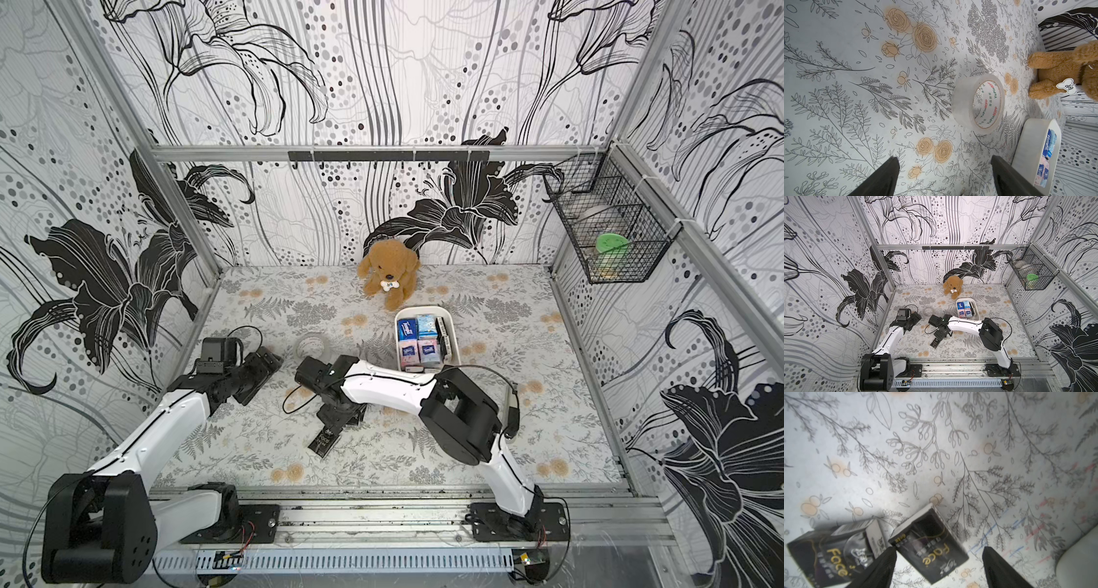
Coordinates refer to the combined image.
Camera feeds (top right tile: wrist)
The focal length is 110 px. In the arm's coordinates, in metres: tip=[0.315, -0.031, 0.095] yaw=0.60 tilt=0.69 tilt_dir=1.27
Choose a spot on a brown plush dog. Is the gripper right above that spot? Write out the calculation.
Brown plush dog: pixel (1064, 67)
Spot straight below the gripper: (912, 130)
Error right in the picture ≈ 0.394 m
Error up in the picture ≈ 0.114 m
Picture right, in the arm's axes = (cos(yaw), sin(yaw)) = (cos(0.60), sin(0.60)) = (0.825, 0.565)
Picture up, in the arm's axes = (-sin(yaw), cos(yaw)) = (-0.565, 0.825)
Move = error right · picture right + error up · picture up = 0.394 · (0.825, 0.565) + 0.114 · (-0.565, 0.825) = (0.261, 0.317) m
Target = tip + move = (0.315, -0.031) + (0.261, 0.317) = (0.576, 0.286) m
Length of the move = √(0.261² + 0.317²) = 0.411 m
Lined up (within 0.02 m)? 0.411 ≥ 0.02, so no
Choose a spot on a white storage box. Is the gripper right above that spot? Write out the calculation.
White storage box: pixel (1030, 144)
Spot straight below the gripper: (912, 130)
Error right in the picture ≈ 0.330 m
Error up in the picture ≈ -0.089 m
Picture right, in the arm's axes = (cos(yaw), sin(yaw)) = (cos(0.60), sin(0.60)) = (0.825, 0.565)
Picture up, in the arm's axes = (-sin(yaw), cos(yaw)) = (-0.565, 0.825)
Move = error right · picture right + error up · picture up = 0.330 · (0.825, 0.565) + (-0.089) · (-0.565, 0.825) = (0.323, 0.113) m
Target = tip + move = (0.315, -0.031) + (0.323, 0.113) = (0.638, 0.082) m
Length of the move = √(0.323² + 0.113²) = 0.342 m
Lined up (within 0.02 m)? 0.342 ≥ 0.02, so no
